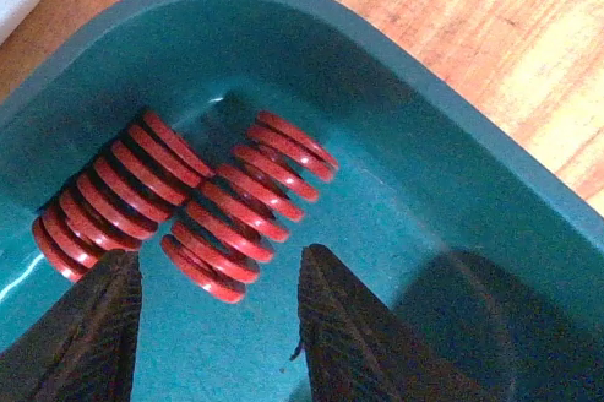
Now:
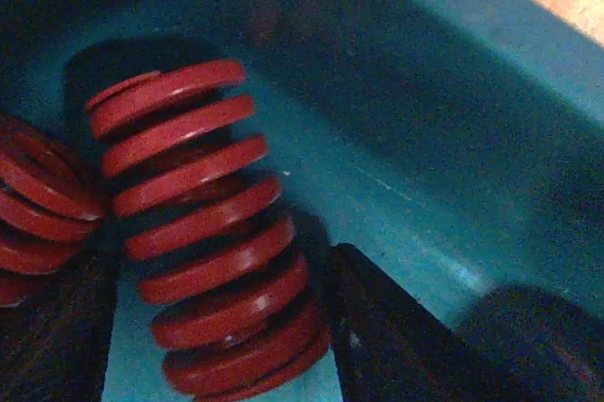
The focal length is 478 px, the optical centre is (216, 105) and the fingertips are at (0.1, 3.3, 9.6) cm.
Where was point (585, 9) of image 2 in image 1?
[510, 86]
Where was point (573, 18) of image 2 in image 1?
[503, 92]
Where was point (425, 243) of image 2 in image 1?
[403, 216]
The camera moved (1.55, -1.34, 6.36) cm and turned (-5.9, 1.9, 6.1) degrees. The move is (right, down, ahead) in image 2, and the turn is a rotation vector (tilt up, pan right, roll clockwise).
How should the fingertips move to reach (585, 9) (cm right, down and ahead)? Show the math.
In image 1: (510, 86)
Lens distortion: small
Corrected for the turn = (510, 86) rotated by (5.9, -1.9, -6.1) degrees = (486, 7)
Disparity in x = 486 - 585 = -99 px
Pixels from centre = 486 - 216 = 270 px
Depth = (focal length * move right - pixels from centre * move ahead) / disparity = (478 * 1.55 - 270 * 6.36) / (-99) = (740.9 - 1717.2) / (-99) = -976.3 / (-99) = 9.9 cm
Right of the camera = (x - centre x) * depth / focal length = (585 - 216) * 9.9 / 478 = 7.6 cm
Down from the camera = (y - centre y) * depth / focal length = (9 - 105) * 9.9 / 478 = -2.0 cm
From the fingertips = (right, down, depth) - fingertips = (7.6, -2.0, 9.9) - (0.1, 3.3, 9.6) = (7.5, -5.3, 0.3) cm
Between the fingers? no
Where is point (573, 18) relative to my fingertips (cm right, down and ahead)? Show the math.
In image 1: (503, 92)
Lens distortion: small
Corrected for the turn = (503, 92) rotated by (5.9, -1.9, -6.1) degrees = (479, 14)
Disparity in x = 479 - 573 = -94 px
Pixels from centre = 479 - 216 = 263 px
Depth = (focal length * move right - pixels from centre * move ahead) / disparity = (478 * 1.55 - 263 * 6.36) / (-94) = (740.9 - 1672.68) / (-94) = -931.78 / (-94) = 9.9 cm
Right of the camera = (x - centre x) * depth / focal length = (573 - 216) * 9.9 / 478 = 7.4 cm
Down from the camera = (y - centre y) * depth / focal length = (18 - 105) * 9.9 / 478 = -1.8 cm
From the fingertips = (right, down, depth) - fingertips = (7.4, -1.8, 9.9) - (0.1, 3.3, 9.6) = (7.3, -5.1, 0.3) cm
Between the fingers? no
